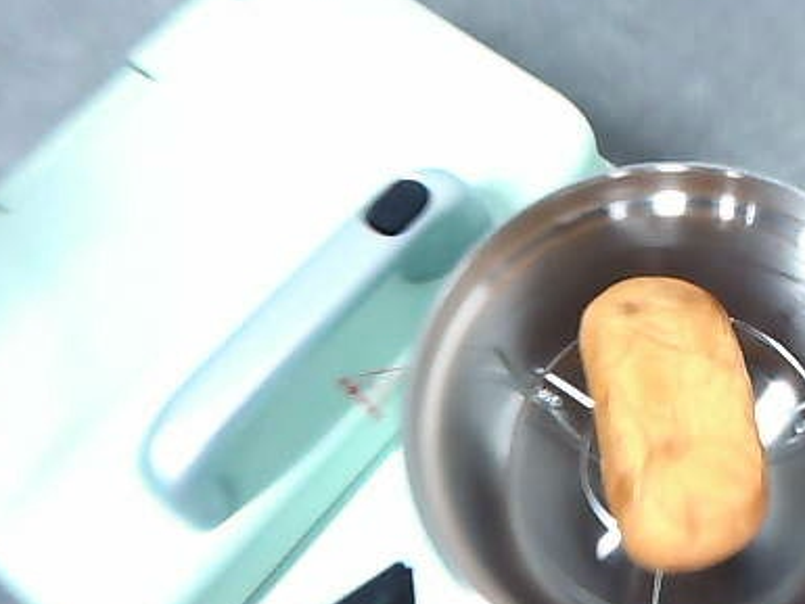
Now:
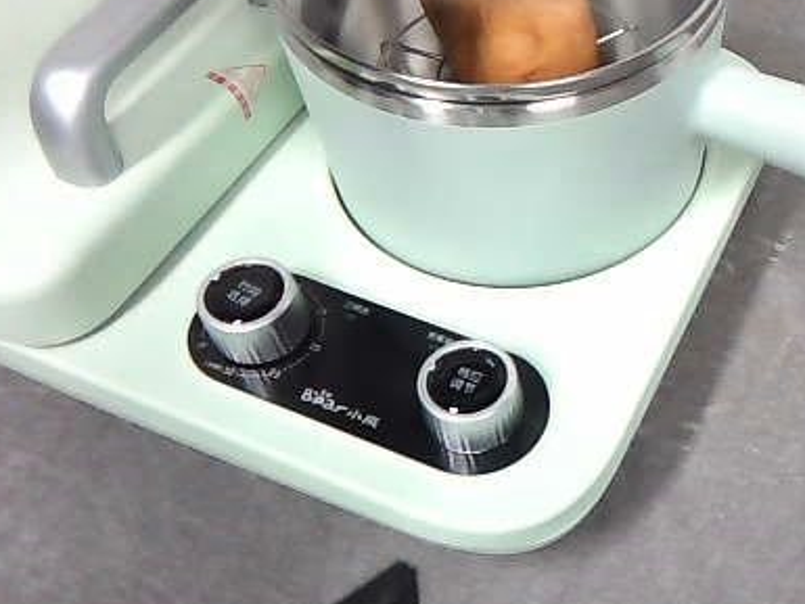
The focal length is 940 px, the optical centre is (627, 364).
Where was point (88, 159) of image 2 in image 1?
[196, 512]
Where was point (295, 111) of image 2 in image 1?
hidden
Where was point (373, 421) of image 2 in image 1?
out of view
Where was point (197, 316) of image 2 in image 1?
out of view
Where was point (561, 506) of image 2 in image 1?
out of view
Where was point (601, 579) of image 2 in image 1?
out of view
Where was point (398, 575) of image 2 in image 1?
on the gripper
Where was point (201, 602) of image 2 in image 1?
out of view
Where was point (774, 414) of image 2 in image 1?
out of view
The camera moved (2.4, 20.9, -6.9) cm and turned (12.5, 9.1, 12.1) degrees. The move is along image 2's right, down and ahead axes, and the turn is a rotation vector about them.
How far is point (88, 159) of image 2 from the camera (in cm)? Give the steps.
Same point in image 1: (196, 512)
Lens distortion: small
Without the rotation = (196, 512) rotated by (-12.5, -9.1, -12.1) degrees = (30, 881)
Shift in y = 881 - 159 = 722 px
Pixels from centre = 881 - 364 = 517 px
Depth = (focal length * move down - pixels from centre * move ahead) / shift = (940 * 20.9 - 517 * (-6.9)) / 722 = (19646 - (-3567.3)) / 722 = 23213.3 / 722 = 32.2 cm
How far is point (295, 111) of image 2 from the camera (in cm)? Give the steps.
Same point in image 1: hidden, so can't triangulate
Estimated depth: about 39.2 cm
